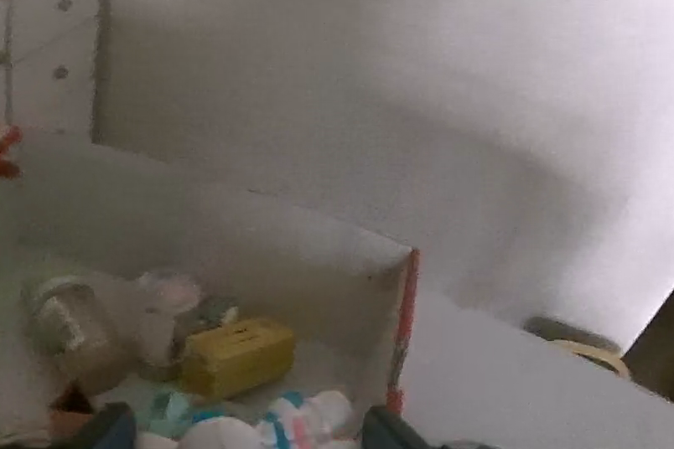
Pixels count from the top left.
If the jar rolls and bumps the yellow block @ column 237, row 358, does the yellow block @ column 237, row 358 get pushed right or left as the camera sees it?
Right
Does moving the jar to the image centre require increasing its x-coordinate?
Yes
